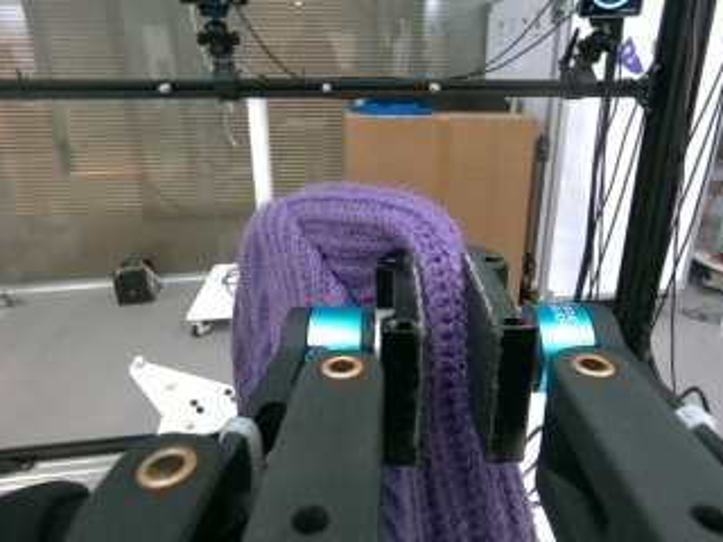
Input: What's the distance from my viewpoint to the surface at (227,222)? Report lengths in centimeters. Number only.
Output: 248.8
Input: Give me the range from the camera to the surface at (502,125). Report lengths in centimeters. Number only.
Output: 182.2
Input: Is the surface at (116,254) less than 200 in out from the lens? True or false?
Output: true
